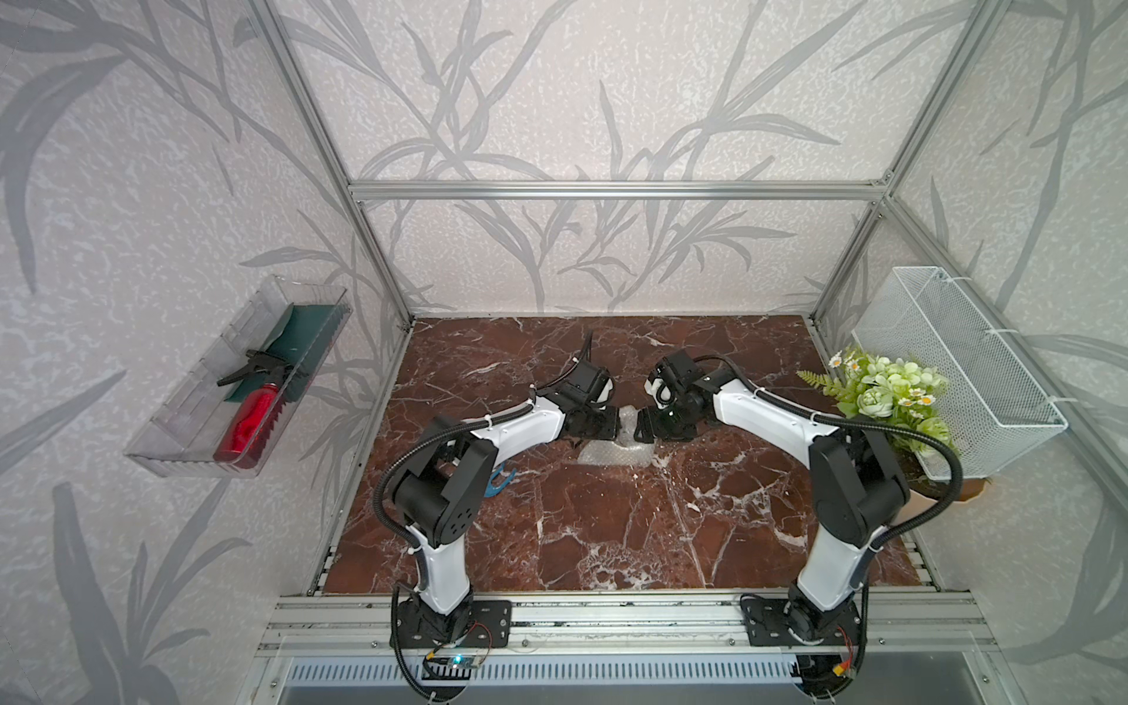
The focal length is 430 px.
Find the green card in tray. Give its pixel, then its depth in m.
(314, 333), 0.696 m
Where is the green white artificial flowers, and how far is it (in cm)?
(900, 392), 67.5 cm
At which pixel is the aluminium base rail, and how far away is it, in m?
(348, 624), 0.765 m
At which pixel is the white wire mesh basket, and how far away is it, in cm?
(991, 418), 60.1 cm
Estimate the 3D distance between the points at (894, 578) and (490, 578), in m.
0.751
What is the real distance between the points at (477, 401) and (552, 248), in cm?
42.8
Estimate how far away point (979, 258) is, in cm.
76.8
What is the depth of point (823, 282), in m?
1.187
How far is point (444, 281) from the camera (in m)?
1.177
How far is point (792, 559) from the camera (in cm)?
82.5
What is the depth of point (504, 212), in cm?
102.4
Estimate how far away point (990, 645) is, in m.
0.740
